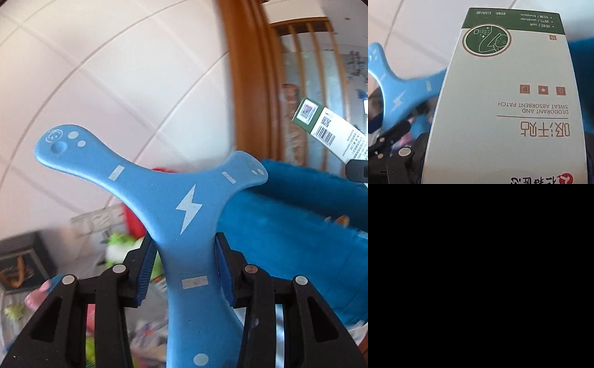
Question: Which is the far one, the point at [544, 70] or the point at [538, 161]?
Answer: the point at [544, 70]

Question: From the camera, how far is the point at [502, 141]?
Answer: 0.093 meters

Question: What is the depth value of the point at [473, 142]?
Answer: 0.094 meters

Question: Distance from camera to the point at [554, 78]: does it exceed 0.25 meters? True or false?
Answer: false

